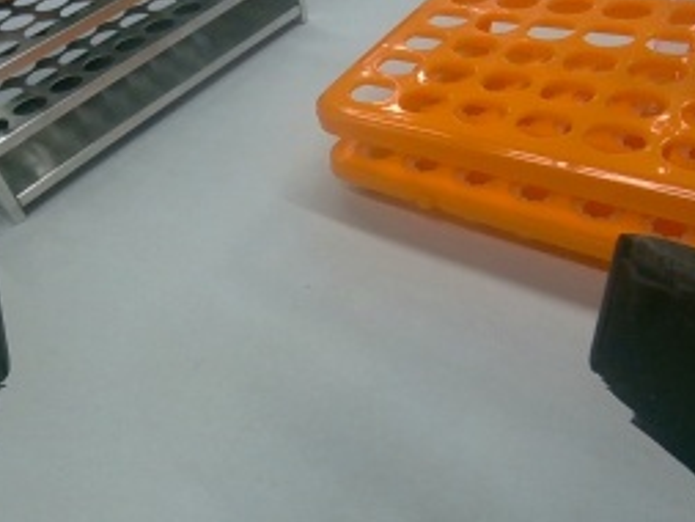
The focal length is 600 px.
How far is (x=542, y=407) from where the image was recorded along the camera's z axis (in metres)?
0.192

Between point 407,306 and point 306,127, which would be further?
point 306,127

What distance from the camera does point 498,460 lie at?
18.1 cm

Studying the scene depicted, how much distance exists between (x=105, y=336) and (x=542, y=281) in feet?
0.547

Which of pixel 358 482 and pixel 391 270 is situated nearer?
pixel 358 482

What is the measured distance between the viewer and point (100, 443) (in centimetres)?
19.3

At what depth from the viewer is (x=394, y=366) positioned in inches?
8.17

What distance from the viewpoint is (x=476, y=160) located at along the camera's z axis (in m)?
0.217

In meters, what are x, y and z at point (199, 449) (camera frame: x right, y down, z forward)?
(-0.048, 0.061, 0.190)

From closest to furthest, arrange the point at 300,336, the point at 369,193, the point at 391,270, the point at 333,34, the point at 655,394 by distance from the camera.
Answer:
1. the point at 655,394
2. the point at 300,336
3. the point at 391,270
4. the point at 369,193
5. the point at 333,34

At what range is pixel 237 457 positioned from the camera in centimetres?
18.7

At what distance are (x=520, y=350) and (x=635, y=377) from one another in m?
0.124

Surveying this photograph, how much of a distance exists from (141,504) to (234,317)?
0.252 feet

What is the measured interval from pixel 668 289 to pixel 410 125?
0.156 metres

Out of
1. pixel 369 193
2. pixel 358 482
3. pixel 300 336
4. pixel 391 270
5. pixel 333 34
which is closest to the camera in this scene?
pixel 358 482

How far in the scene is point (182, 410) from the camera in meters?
0.201

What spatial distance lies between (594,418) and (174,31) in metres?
0.279

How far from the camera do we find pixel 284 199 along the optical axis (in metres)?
0.278

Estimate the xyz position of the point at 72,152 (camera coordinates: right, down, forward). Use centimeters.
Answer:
(-14.6, -5.8, 30.0)

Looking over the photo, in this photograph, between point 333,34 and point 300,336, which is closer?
point 300,336

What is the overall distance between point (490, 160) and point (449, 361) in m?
0.069

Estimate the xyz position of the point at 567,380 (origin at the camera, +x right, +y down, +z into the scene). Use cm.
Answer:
(6.7, 3.7, 19.9)

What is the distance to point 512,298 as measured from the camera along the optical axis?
224mm
